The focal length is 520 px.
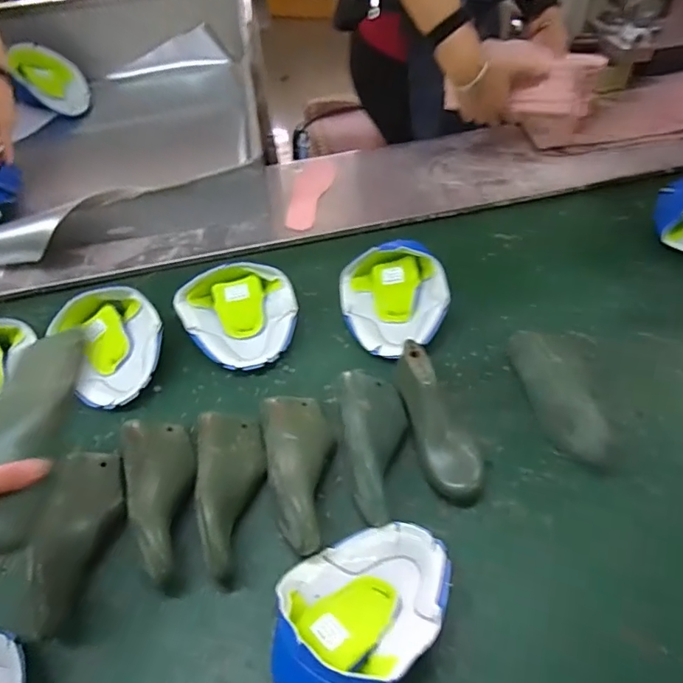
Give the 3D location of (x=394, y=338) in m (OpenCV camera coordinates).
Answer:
(0.077, -0.004, 0.745)

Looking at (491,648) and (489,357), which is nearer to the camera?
(491,648)

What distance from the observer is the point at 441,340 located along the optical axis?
0.753 m

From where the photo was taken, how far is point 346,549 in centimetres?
56.9

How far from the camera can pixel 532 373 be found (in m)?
0.660

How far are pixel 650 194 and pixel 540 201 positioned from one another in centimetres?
19.4

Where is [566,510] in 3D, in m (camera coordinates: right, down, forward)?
(0.262, 0.197, 0.601)

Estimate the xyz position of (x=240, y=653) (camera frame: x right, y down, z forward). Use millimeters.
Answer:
(-100, 309, 511)

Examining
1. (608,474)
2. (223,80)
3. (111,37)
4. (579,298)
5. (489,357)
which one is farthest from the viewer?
(223,80)

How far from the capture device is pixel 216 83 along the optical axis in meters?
1.420

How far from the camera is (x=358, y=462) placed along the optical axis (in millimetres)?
576

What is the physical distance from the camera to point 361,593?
1.704 ft

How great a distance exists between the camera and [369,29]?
101.7 cm

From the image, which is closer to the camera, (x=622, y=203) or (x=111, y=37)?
(x=622, y=203)

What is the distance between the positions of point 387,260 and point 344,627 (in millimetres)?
489

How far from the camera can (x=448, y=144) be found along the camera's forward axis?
1.054m

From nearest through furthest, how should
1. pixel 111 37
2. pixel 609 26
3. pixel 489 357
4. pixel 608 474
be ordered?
pixel 608 474 → pixel 489 357 → pixel 609 26 → pixel 111 37

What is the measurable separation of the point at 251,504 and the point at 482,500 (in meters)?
0.271

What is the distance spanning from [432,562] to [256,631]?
0.630 ft

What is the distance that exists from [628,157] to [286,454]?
87.8 centimetres

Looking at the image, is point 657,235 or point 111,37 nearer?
point 657,235

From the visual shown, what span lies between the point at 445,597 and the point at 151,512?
320mm

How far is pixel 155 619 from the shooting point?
530 millimetres
